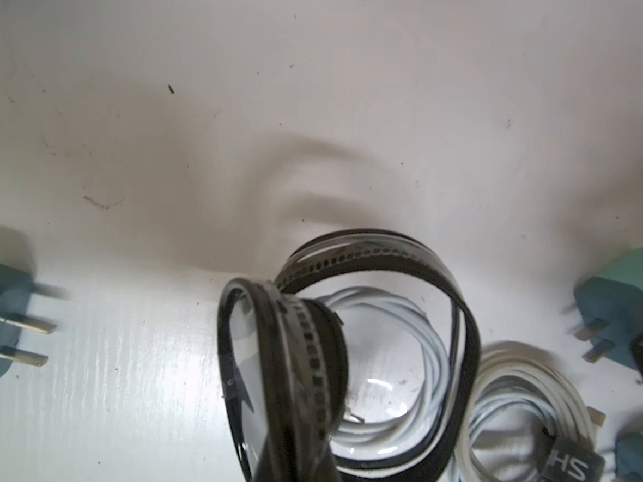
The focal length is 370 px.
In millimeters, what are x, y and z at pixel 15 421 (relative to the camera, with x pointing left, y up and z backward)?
(127, -70, -144)

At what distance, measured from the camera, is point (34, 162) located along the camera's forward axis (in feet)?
0.435

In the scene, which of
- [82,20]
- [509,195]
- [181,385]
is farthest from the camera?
[509,195]

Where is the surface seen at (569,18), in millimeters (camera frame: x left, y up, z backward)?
(-116, 98, -179)

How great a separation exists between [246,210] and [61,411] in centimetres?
11.1

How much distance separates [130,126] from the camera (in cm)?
13.9

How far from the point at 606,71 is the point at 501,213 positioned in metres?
0.084

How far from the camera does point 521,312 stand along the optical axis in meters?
0.195

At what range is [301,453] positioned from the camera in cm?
7.3

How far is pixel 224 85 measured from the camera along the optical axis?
0.477 ft

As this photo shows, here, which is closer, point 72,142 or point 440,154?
point 72,142

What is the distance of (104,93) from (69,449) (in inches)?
5.51

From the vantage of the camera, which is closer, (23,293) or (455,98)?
(23,293)

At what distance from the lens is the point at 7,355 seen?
0.129 metres

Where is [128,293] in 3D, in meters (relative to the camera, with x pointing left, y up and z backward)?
(0.081, -0.021, -0.147)

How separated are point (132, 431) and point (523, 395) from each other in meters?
0.188

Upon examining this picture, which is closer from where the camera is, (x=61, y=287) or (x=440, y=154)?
(x=61, y=287)

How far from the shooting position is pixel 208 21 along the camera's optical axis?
14.1cm

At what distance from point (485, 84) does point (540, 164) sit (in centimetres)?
4.7

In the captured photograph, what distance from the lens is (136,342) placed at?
0.151 metres

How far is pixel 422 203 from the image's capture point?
17.3 centimetres

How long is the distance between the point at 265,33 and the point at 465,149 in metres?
0.102

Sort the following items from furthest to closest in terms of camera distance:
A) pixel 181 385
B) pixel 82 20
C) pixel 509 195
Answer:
pixel 509 195, pixel 181 385, pixel 82 20
